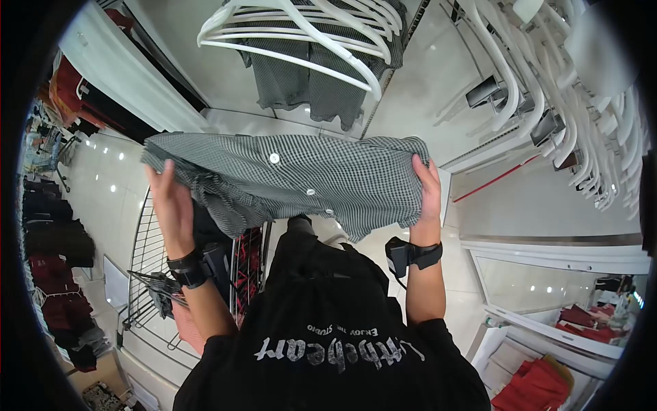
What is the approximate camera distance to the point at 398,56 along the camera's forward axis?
0.397 m

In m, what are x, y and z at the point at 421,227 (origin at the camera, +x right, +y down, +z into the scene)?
(0.131, 0.035, 0.307)

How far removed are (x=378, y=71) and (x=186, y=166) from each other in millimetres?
493

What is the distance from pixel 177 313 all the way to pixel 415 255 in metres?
0.689

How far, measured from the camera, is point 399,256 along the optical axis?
0.324 meters

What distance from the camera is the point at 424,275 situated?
1.074ft

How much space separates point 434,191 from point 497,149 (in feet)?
3.092

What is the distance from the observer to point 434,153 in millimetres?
1216

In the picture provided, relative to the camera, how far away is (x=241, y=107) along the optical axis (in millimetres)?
1148

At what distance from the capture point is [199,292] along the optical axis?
25.7cm

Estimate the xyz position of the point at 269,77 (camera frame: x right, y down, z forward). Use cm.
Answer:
(-21.4, -40.1, 55.1)

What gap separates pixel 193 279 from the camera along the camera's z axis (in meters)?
0.253

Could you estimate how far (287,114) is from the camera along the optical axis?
1213mm

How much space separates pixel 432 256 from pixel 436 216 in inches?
2.86

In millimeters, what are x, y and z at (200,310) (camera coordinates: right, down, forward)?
(-219, 170, 254)

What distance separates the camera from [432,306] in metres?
0.317
